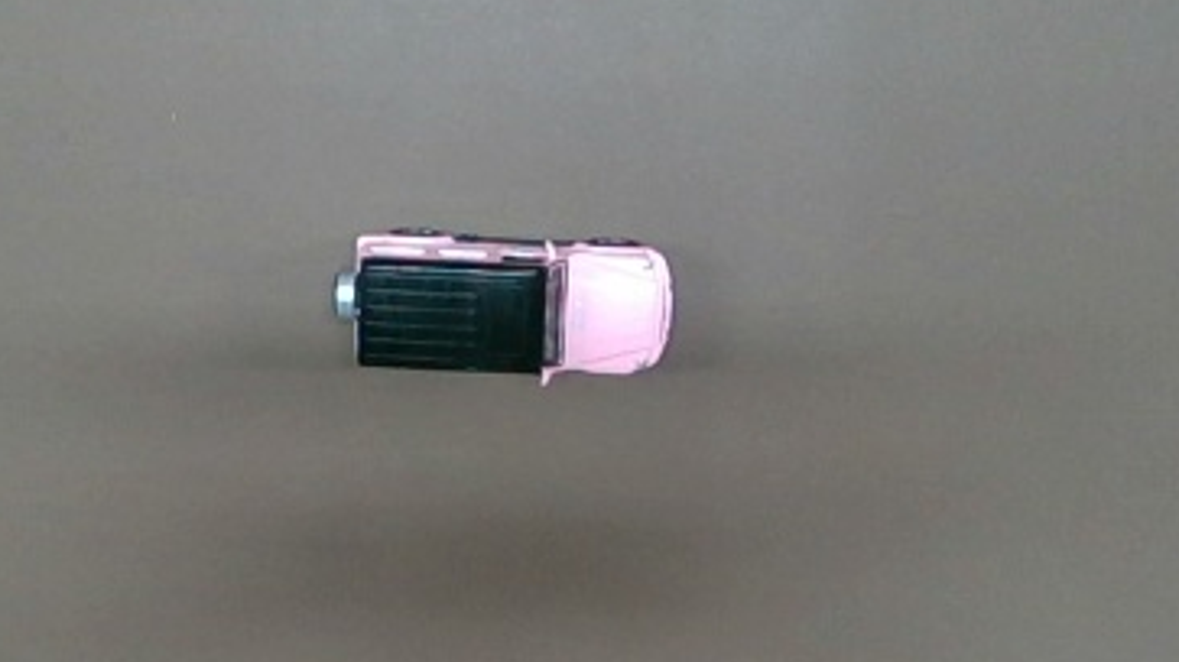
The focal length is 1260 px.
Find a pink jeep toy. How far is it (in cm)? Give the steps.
Location: (433, 300)
Endpoints: (335, 295), (672, 317)
Span in the image = √((672 - 335)² + (317 - 295)²) = 338 px
True span ≈ 13.2 cm
Depth = focal length × true span / span in the image = 1260 × 13.2 / 338 = 49.2 cm
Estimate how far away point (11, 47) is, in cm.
51.4
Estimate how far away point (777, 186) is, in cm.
51.0
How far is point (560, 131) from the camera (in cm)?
51.0
